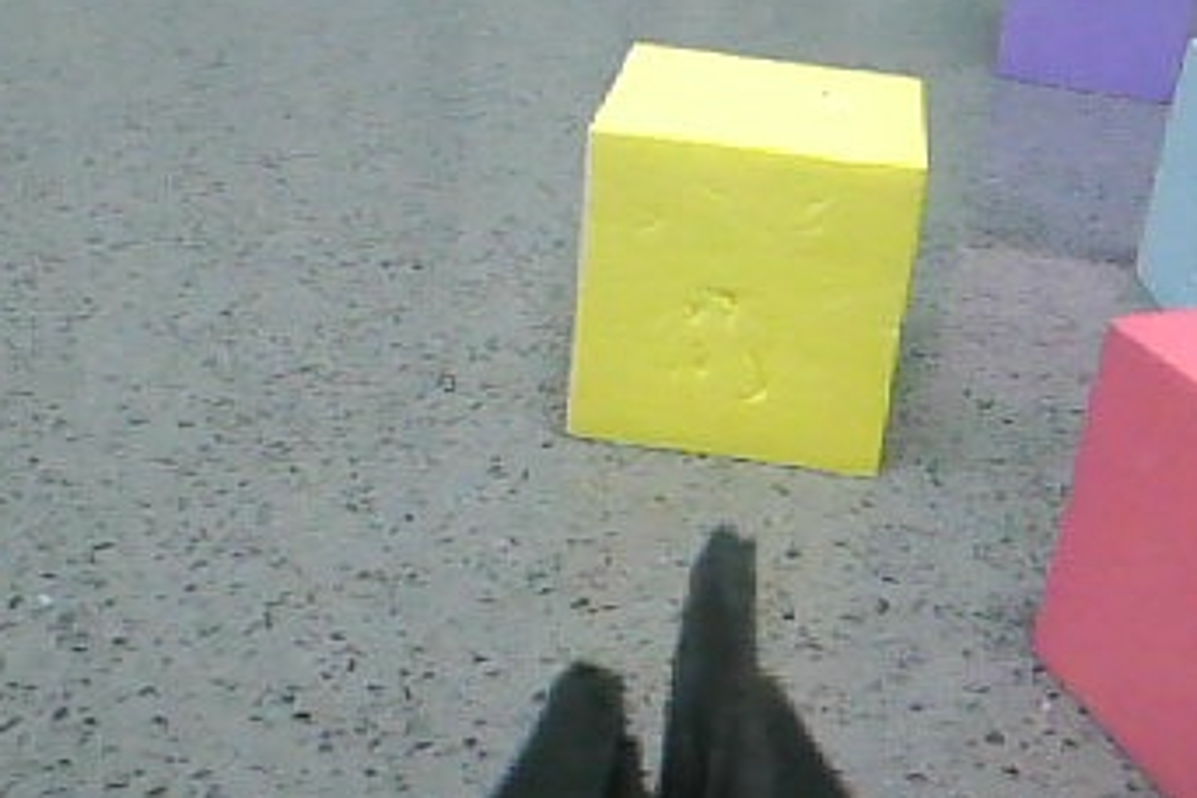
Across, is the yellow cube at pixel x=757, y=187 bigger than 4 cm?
Yes.
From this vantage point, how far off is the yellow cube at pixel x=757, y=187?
0.301 m.
